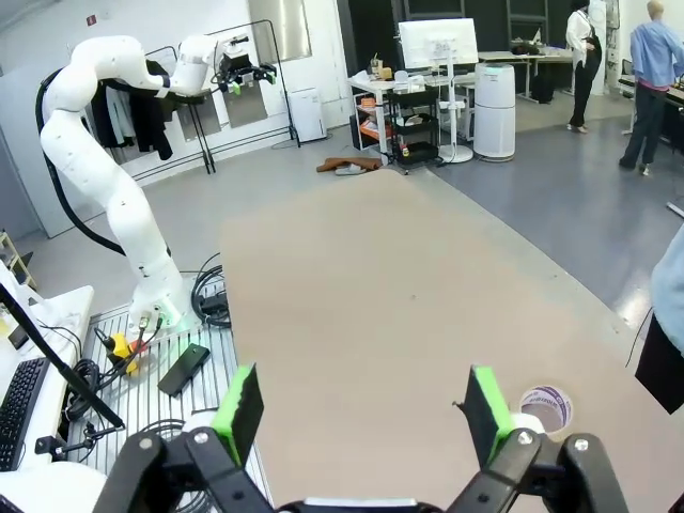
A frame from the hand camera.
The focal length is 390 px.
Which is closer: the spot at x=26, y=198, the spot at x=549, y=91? The spot at x=26, y=198 is closer.
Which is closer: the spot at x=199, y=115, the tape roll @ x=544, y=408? The tape roll @ x=544, y=408 is closer.
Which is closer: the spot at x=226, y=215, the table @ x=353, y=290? The table @ x=353, y=290 is closer.
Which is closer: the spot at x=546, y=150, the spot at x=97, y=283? The spot at x=97, y=283 is closer.
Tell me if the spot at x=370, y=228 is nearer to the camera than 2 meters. yes
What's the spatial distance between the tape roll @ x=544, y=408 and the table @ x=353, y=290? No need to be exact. About 0.4 meters, straight-line.
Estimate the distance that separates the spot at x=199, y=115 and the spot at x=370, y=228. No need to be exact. They're about 3.7 meters apart.
